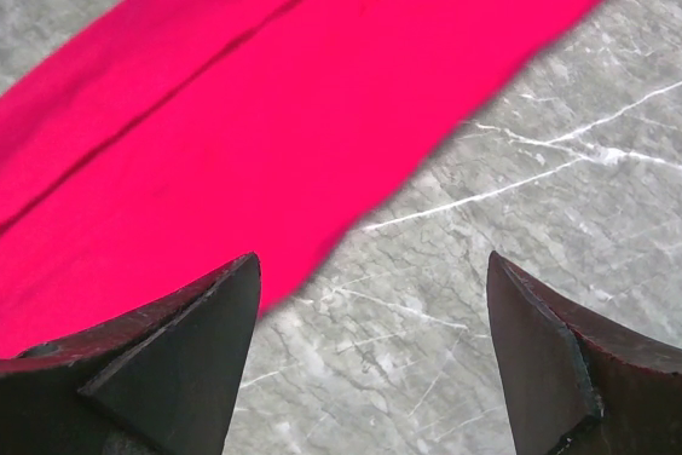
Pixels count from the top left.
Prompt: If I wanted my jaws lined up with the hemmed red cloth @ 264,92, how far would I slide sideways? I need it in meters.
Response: left 0.087

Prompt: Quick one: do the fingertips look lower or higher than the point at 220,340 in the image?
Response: higher

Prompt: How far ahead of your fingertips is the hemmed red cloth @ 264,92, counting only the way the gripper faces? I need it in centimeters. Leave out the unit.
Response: 20.6

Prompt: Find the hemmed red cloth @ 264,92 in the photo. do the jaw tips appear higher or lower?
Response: lower

